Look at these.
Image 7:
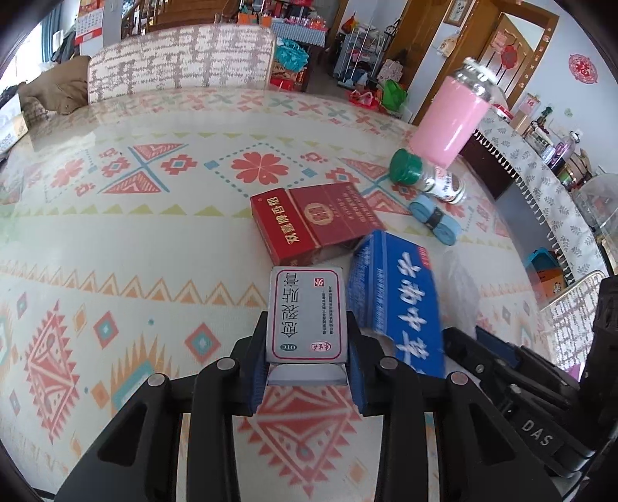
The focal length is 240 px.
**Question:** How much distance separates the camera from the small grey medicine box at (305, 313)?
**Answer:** 10.0 centimeters

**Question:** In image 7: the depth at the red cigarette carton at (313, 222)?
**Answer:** 16.1 centimeters

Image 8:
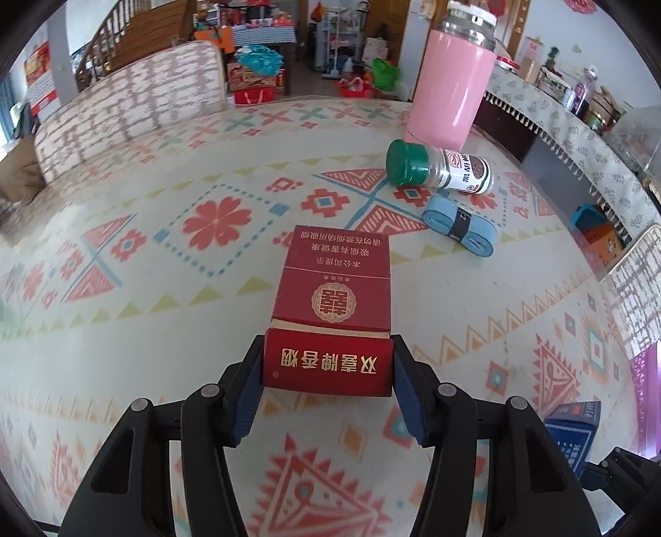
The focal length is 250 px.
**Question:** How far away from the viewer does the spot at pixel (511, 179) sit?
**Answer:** 25.3 centimeters

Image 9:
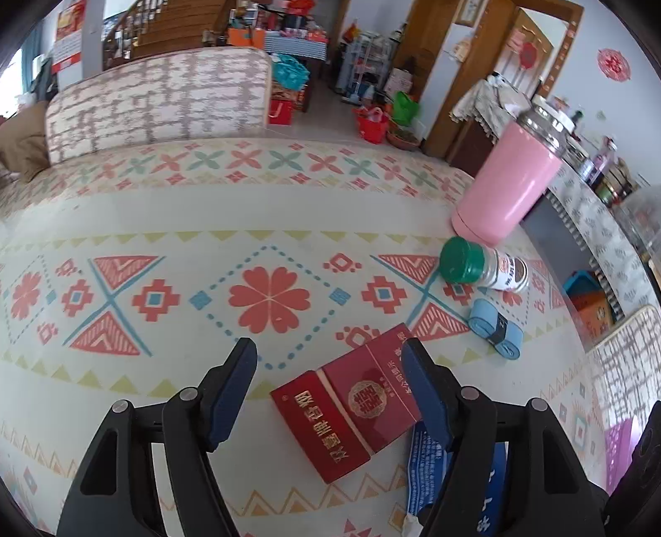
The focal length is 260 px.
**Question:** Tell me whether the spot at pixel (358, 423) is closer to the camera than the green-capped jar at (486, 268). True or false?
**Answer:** True

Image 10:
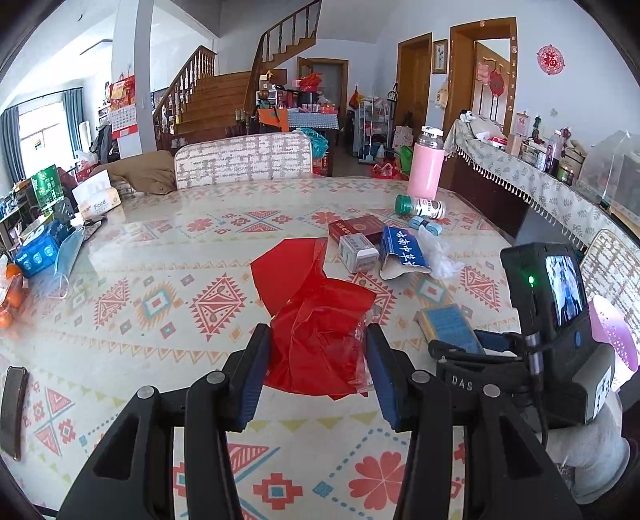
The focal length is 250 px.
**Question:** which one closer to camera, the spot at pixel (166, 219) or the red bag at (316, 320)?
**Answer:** The red bag at (316, 320)

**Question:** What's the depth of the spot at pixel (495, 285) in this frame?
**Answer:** 31.5 centimeters

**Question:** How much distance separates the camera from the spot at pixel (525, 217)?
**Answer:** 134.9 centimeters

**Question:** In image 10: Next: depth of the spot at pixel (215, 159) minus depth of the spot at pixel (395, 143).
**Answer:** -265.8 centimeters

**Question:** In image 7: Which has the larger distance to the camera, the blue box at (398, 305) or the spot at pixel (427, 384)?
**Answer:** The blue box at (398, 305)

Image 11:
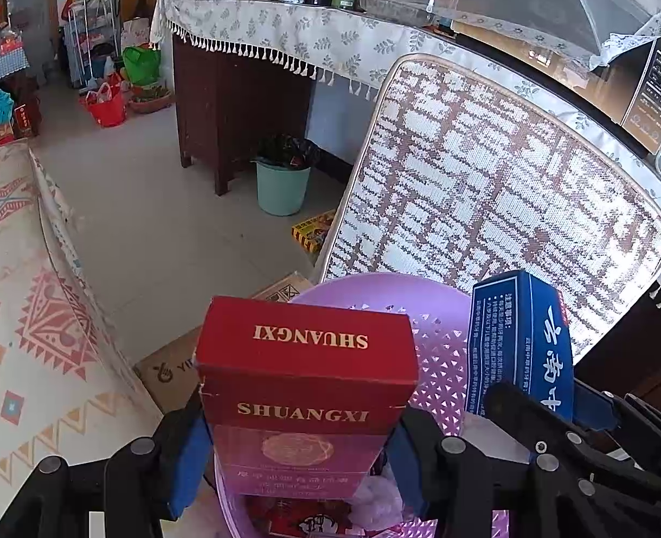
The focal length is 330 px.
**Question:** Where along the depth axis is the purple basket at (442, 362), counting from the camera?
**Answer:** 25.0 centimeters

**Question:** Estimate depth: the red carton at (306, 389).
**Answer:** 7.5 centimeters

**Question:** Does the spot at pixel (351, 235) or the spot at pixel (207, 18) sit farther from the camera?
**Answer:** The spot at pixel (207, 18)

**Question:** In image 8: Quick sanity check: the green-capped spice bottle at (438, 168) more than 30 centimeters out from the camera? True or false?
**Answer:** False

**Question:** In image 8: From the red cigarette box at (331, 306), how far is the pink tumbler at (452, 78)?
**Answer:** 22.6 centimeters

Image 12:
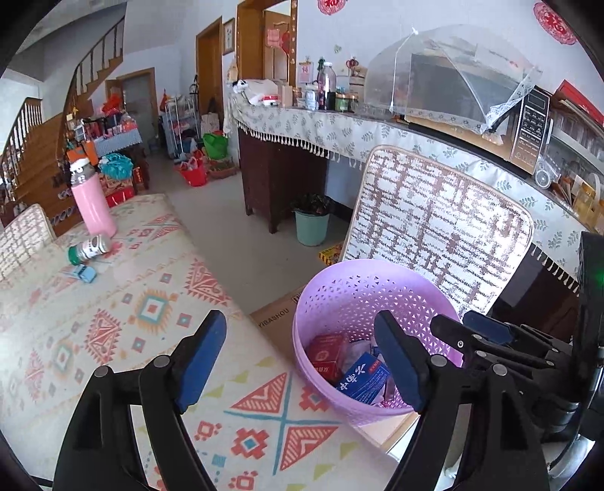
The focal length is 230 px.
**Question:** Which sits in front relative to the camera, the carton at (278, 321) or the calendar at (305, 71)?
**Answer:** The carton

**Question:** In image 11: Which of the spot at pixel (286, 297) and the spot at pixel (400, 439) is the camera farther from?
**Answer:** The spot at pixel (286, 297)

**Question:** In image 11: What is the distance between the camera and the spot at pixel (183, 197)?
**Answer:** 141.5 centimeters

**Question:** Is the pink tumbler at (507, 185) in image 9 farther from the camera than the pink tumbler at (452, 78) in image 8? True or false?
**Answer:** True

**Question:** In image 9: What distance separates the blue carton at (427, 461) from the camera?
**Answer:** 10.1 centimeters

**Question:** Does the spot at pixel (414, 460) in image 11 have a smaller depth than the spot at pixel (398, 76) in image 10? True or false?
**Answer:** True

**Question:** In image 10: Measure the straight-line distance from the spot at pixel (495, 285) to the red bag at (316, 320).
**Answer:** 34.4 centimeters

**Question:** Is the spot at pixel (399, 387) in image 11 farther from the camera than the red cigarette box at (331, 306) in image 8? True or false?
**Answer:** False

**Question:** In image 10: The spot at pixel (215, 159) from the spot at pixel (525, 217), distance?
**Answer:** 200.3 centimeters

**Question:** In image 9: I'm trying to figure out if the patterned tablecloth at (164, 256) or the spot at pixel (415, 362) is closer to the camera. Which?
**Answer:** The spot at pixel (415, 362)

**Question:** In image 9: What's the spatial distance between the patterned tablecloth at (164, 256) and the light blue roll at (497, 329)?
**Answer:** 27.0 centimeters

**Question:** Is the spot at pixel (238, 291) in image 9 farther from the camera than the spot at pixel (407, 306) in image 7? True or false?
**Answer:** True

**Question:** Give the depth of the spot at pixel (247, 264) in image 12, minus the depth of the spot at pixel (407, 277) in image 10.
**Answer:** 109.6 centimeters

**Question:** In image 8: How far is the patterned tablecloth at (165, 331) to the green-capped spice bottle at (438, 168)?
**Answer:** 23.1 centimeters

